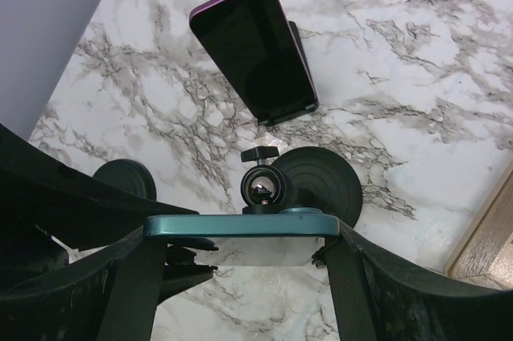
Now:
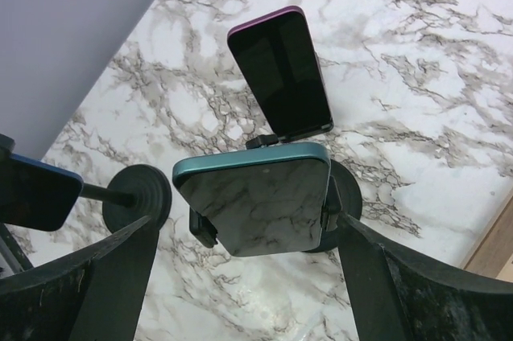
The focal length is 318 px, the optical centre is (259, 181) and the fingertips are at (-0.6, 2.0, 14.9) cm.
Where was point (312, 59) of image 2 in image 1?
[287, 35]
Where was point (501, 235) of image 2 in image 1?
[500, 213]
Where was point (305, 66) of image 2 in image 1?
[280, 44]
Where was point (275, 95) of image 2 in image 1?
[251, 78]
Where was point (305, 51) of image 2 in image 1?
[277, 27]
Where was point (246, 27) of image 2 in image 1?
[208, 8]
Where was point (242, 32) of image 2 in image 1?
[203, 14]
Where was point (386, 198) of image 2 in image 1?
[378, 179]
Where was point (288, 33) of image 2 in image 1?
[256, 9]
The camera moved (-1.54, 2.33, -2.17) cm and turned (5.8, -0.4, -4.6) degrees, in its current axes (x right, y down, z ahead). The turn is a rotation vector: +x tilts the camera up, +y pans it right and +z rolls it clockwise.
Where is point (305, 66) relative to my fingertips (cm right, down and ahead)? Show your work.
Match in image 1: (280, 44)
Lens distortion: small
Without the rotation = (280, 44) rotated by (-5.8, 0.4, 4.6) degrees = (291, 83)
Disparity in y = 83 − 66 = 17 px
Pixels from centre = 83 − 181 = -98 px
Depth = (focal length × move down − pixels from centre × move ahead) / disparity = (318 × 2.33 − (-98) × (-2.17)) / 17 = (740.94 − 212.66) / 17 = 528.28 / 17 = 31.1 cm
Right of the camera = (x − centre x) × depth / focal length = (305 − 259) × 31.1 / 318 = 4.5 cm
Down from the camera = (y − centre y) × depth / focal length = (66 − 181) × 31.1 / 318 = -11.2 cm
Offset = (right, down, depth) − fingertips = (4.5, -11.2, 31.1) − (-0.6, 2.0, 14.9) = (5.1, -13.2, 16.2) cm
Between the fingers? no
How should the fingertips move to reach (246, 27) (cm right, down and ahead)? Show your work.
Match in image 1: (208, 8)
Lens distortion: small
Without the rotation = (208, 8) rotated by (-5.8, 0.4, 4.6) degrees = (225, 45)
Disparity in x = 225 − 246 = -21 px
Pixels from centre = 225 − 259 = -34 px
Depth = (focal length × move right − pixels from centre × move ahead) / disparity = (318 × (-1.54) − (-34) × (-2.17)) / (-21) = (-489.72 − 73.78) / (-21) = -563.5 / (-21) = 26.8 cm
Right of the camera = (x − centre x) × depth / focal length = (246 − 259) × 26.8 / 318 = -1.1 cm
Down from the camera = (y − centre y) × depth / focal length = (27 − 181) × 26.8 / 318 = -13.0 cm
Offset = (right, down, depth) − fingertips = (-1.1, -13.0, 26.8) − (-0.6, 2.0, 14.9) = (-0.5, -15.0, 11.9) cm
Between the fingers? no
